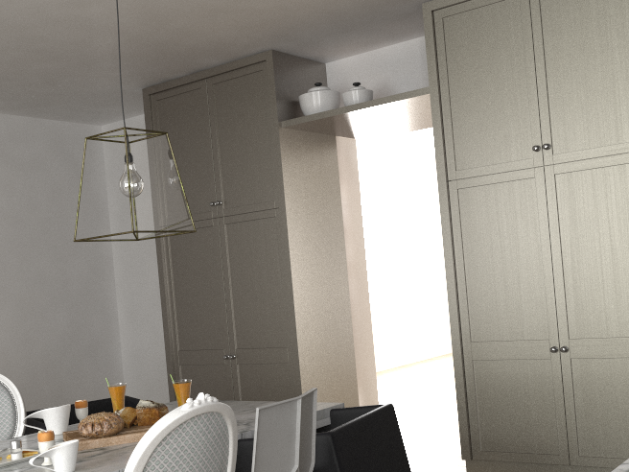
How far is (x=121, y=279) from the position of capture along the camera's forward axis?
6.35 meters

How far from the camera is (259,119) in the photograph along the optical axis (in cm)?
492

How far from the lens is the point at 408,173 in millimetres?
10380

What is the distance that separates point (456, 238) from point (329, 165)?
1.23m

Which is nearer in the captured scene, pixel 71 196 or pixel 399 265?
pixel 71 196

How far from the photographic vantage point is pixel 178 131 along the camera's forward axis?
5.29m

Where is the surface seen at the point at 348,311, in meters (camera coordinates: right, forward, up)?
(0.21, 5.20, -0.46)

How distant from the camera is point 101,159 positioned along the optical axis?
21.0 feet

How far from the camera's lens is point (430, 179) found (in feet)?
35.5

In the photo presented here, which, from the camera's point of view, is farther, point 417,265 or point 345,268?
point 417,265

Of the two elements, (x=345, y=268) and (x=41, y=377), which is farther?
(x=41, y=377)

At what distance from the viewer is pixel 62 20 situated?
3995mm

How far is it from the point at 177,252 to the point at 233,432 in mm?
3419

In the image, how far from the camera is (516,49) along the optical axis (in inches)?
160

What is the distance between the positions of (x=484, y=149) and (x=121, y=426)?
2.27m

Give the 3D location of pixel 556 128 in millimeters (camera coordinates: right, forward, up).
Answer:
(1092, 3944, 484)

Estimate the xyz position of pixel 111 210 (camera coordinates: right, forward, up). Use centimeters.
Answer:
(-154, 640, 19)

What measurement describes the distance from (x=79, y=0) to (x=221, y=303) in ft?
6.64

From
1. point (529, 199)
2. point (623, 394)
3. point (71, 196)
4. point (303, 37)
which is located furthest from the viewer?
point (71, 196)

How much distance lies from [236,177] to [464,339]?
1.69m

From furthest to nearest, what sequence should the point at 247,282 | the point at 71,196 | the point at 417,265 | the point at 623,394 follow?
1. the point at 417,265
2. the point at 71,196
3. the point at 247,282
4. the point at 623,394

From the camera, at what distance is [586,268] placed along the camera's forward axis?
3.87 m

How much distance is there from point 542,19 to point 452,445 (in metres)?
2.50
